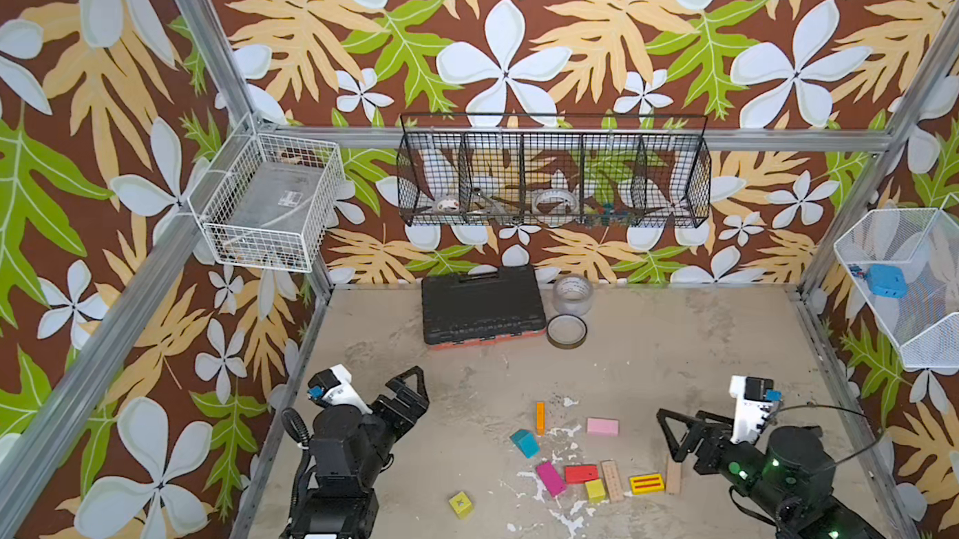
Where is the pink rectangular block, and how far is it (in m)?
(597, 427), 0.975 m
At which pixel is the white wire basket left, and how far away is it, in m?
(268, 200), 0.872 m
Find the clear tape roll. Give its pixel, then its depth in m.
(573, 292), 1.214 m
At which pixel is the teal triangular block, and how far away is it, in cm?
(529, 443), 95.1 cm
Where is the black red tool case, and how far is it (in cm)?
(469, 309), 114.4 cm
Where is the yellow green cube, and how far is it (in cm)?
(460, 503), 87.0 cm
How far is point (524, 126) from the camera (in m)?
0.948
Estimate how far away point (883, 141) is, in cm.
95.4
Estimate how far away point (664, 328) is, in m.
1.137
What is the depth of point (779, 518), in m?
0.605
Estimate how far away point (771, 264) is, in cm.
122.0
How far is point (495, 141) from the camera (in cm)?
93.5
